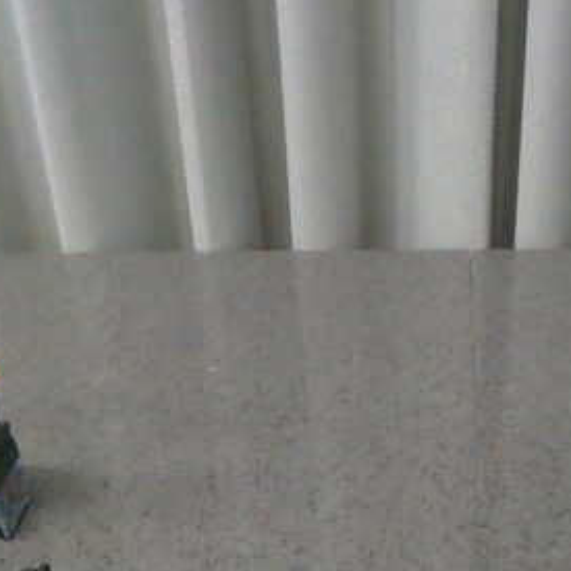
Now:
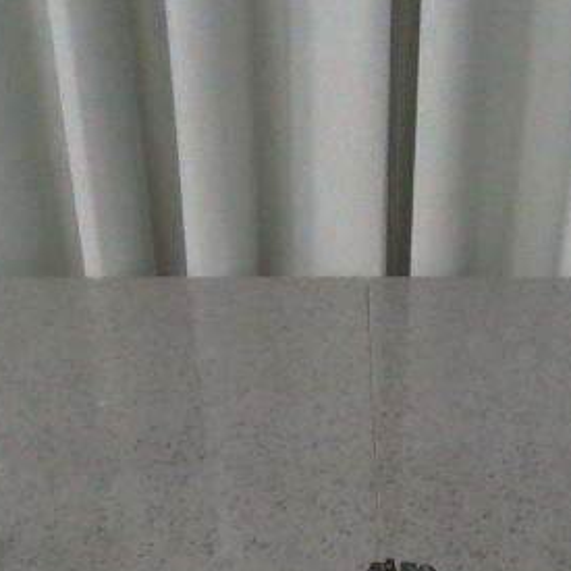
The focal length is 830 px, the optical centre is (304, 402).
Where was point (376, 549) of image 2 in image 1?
[476, 511]
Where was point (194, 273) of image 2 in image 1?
[299, 246]
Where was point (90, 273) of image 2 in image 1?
[199, 247]
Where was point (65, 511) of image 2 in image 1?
[177, 468]
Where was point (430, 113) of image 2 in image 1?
[539, 82]
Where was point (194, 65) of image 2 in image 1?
[302, 42]
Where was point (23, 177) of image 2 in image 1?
[138, 156]
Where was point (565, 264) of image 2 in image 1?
out of view
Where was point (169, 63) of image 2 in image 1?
[277, 40]
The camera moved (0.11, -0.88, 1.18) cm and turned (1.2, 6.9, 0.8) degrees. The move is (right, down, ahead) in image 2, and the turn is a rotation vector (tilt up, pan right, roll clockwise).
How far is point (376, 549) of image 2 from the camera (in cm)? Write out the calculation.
Same point in image 1: (476, 511)
Lens distortion: small
Corrected for the turn = (476, 511) rotated by (-1.2, -6.9, -0.8) degrees = (376, 525)
Shift in y = 525 - 549 = -24 px
Pixels from centre = 525 - 402 = 123 px
Depth = (focal length * move down - pixels from centre * move ahead) / shift = (830 * (-0.88) - 123 * 1.18) / (-24) = (-730.4 - 145.14) / (-24) = -875.54 / (-24) = 36.5 cm
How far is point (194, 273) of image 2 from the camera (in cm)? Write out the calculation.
Same point in image 1: (299, 246)
Lens distortion: small
Corrected for the turn = (299, 246) rotated by (-1.2, -6.9, -0.8) degrees = (197, 264)
Shift in y = 264 - 273 = -9 px, too small to triangulate
Depth ~ 66.1 cm
